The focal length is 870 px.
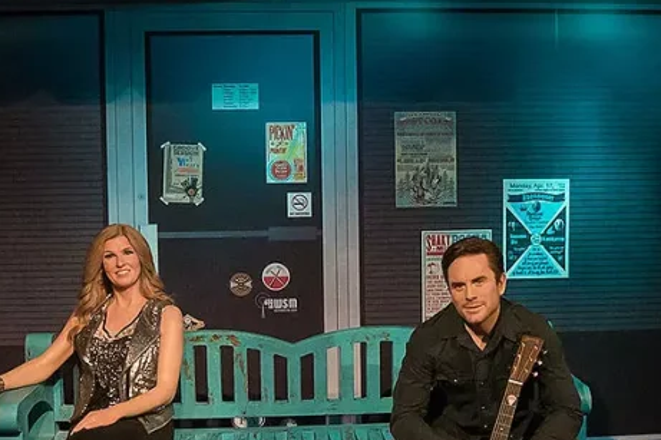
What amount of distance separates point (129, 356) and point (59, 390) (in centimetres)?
83

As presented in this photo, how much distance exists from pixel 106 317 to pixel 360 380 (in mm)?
1711

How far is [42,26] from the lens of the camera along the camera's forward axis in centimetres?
464

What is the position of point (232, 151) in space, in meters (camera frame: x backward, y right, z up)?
(-4.84, -0.55, 0.39)

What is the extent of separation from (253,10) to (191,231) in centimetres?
128

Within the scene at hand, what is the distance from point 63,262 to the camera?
475cm

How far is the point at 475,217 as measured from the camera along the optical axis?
5.05 metres

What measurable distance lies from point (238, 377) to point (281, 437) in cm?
37

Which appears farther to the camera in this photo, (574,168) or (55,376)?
(574,168)

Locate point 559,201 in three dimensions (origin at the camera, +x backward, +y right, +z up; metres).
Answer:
(-5.13, 1.30, 0.11)

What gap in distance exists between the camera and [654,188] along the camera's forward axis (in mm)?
5213

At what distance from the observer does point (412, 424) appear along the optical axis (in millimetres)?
3357

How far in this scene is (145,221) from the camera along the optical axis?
189 inches

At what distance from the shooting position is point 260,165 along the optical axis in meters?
4.86

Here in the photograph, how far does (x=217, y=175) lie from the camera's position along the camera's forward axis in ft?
15.9

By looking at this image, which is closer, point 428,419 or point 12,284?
point 428,419

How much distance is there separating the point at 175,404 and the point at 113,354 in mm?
771

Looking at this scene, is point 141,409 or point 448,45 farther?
point 448,45

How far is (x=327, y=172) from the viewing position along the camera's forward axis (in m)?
4.90

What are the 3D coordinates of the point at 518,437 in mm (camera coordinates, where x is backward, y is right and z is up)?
(-3661, 762, -895)

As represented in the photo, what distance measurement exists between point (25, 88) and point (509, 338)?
292 cm
